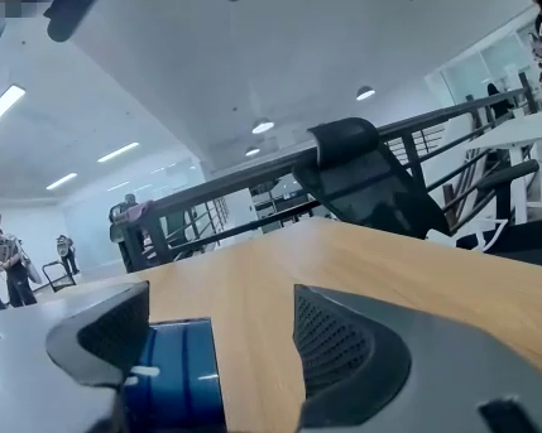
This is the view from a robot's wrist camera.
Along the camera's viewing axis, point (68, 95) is 1612 mm out.
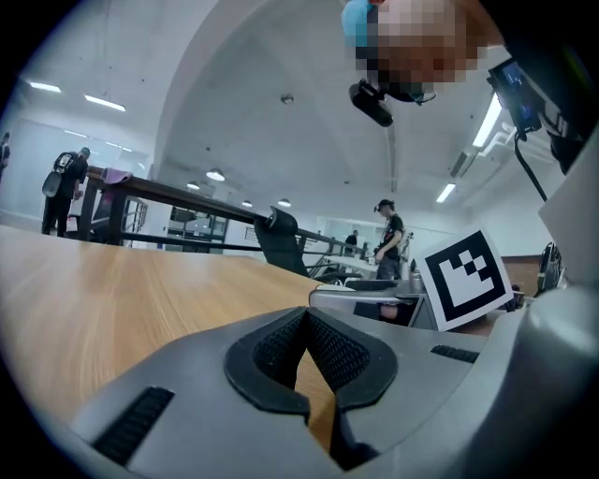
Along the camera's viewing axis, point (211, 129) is 2636 mm out.
